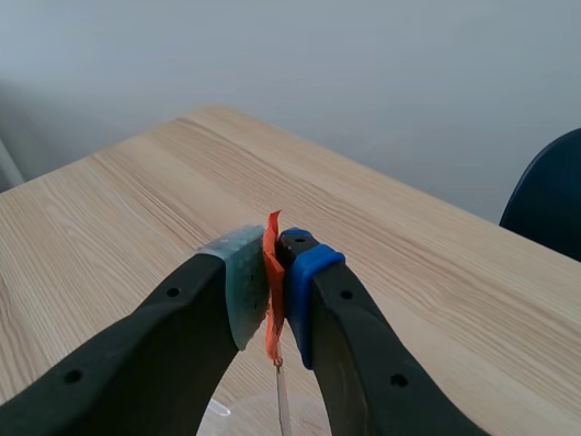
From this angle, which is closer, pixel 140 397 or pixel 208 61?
pixel 140 397

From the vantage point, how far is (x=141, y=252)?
1.548 feet

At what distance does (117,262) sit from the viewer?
0.463 meters

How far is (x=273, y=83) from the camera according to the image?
932 millimetres

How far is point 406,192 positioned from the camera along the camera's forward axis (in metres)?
0.502

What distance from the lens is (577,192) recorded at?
0.444m

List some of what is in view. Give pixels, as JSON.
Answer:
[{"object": "thin plate", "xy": [285, 408]}]

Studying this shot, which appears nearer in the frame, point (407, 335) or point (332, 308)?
point (332, 308)

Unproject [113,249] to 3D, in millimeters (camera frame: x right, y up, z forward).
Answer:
(-195, -35, 481)

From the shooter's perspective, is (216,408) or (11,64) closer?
(216,408)

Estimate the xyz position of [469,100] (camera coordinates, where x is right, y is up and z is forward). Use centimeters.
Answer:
(37.4, 24.6, 88.1)

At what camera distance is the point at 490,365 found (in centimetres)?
31.6

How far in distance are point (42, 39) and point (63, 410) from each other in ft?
3.603

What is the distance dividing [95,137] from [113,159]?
1.663 feet

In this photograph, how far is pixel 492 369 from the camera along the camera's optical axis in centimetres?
31.3

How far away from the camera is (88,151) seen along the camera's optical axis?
1.118 meters

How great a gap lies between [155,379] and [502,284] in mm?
372

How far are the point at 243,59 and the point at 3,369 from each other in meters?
0.724
